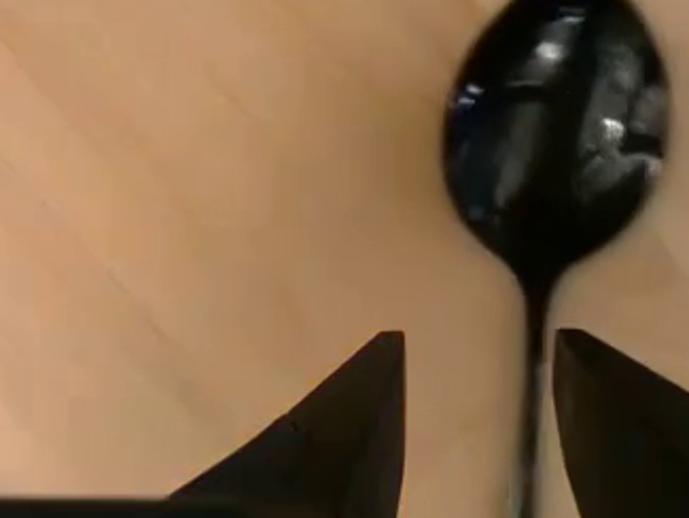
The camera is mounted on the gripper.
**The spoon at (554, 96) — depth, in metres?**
0.111 metres.

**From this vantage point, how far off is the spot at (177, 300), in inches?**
Estimated at 6.0 inches.

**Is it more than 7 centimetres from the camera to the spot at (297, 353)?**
yes

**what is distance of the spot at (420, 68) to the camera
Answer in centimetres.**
12.3 centimetres or so.

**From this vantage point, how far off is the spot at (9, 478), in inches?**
It's 7.2 inches away.

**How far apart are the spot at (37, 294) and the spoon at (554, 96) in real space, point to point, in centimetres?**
The distance is about 12.0 centimetres.

